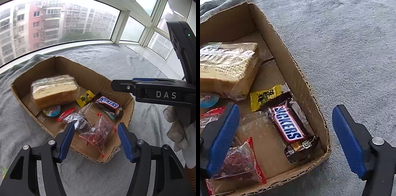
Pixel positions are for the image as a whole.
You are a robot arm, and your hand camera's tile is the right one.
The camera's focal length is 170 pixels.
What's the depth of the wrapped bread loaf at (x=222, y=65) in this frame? 8.0 in
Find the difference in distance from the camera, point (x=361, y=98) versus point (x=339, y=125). 4.5 in
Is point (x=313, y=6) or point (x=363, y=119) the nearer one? point (x=363, y=119)
